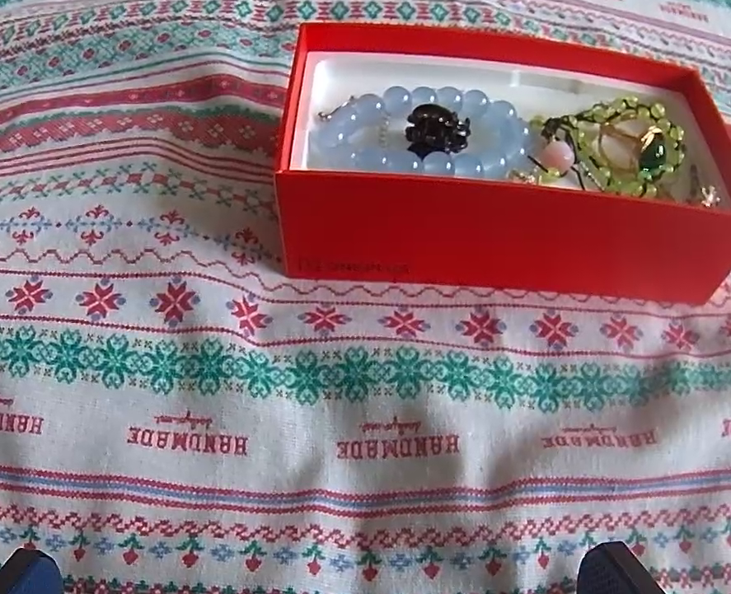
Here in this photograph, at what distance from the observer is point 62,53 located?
29.2cm

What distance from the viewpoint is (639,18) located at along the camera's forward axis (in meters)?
0.349

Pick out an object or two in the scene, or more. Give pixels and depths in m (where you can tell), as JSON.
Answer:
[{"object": "patterned cloth", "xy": [75, 387], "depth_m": 0.189}, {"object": "red box", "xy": [513, 240], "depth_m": 0.206}, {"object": "pale blue bead bracelet", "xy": [440, 164]}, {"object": "green beaded bracelet", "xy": [628, 143]}]

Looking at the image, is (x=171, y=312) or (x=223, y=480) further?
(x=171, y=312)

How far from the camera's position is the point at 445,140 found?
0.212m

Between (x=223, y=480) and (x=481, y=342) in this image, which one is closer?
(x=223, y=480)

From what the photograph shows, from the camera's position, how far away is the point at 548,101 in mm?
241

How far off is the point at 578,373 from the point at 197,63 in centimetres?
22.8

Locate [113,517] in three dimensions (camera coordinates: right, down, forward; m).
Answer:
(-0.079, 0.069, 0.169)

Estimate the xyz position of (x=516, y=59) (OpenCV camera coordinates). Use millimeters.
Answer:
(66, -105, 245)

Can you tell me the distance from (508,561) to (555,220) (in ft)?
0.364

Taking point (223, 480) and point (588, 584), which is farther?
point (223, 480)

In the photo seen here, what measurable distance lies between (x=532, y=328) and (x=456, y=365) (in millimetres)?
36

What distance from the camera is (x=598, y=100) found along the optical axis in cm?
24.2

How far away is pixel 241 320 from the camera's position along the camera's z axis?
210 millimetres

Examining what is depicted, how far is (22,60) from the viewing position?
29.4 cm

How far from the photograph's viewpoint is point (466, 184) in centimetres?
18.6

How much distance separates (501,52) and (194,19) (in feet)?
0.539
